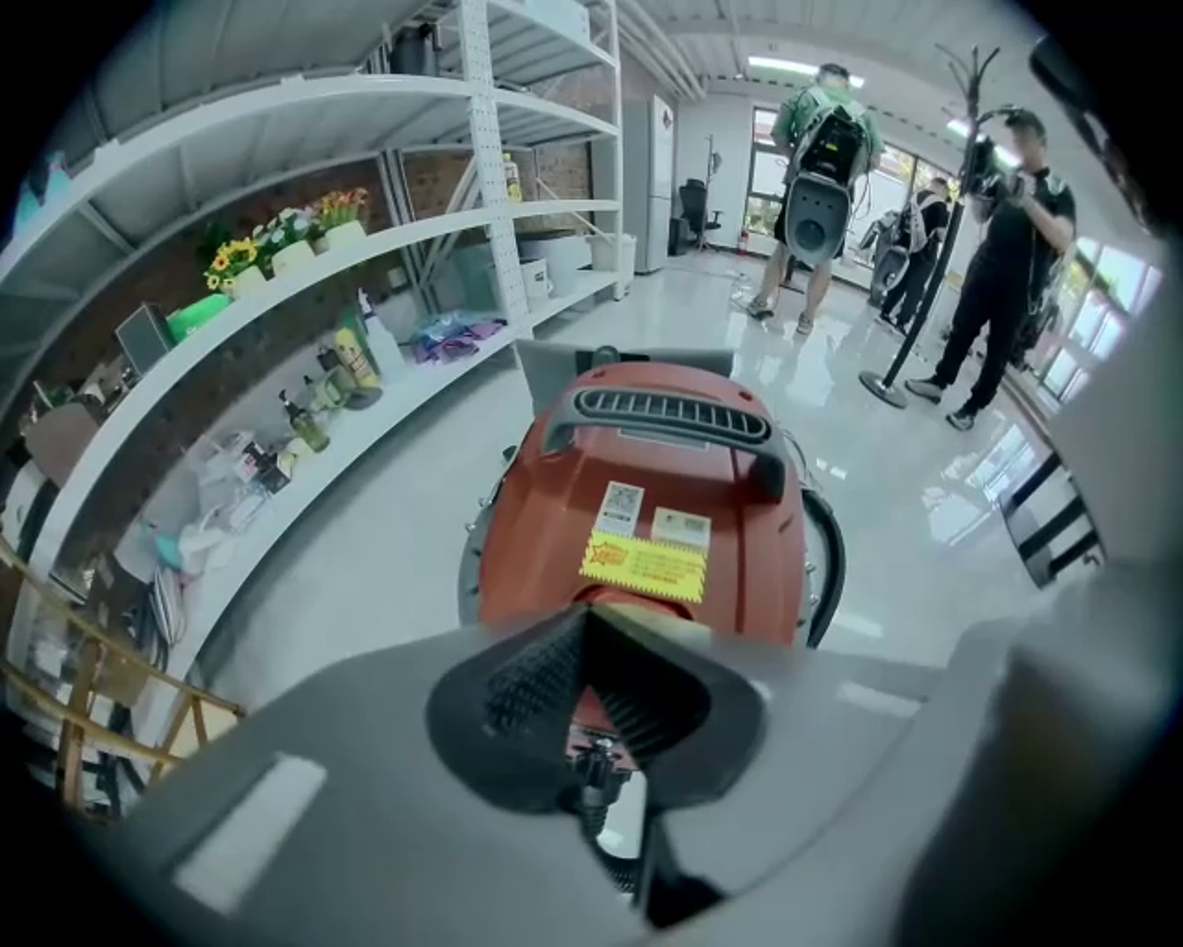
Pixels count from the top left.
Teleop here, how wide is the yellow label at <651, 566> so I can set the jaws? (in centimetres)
A gripper closing on the yellow label at <651, 566> needs an opening of about 2.6 cm.

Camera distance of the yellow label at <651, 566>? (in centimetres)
Looking through the camera, the yellow label at <651, 566> is about 13.4 cm away.

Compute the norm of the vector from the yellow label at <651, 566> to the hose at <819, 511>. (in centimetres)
distance from the yellow label at <651, 566> to the hose at <819, 511> is roughly 70.8 cm

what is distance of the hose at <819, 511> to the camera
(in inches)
In camera coordinates, the hose at <819, 511> has a depth of 23.0 in.

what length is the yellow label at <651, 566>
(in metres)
Along its longest axis, the yellow label at <651, 566> measures 0.061 m.

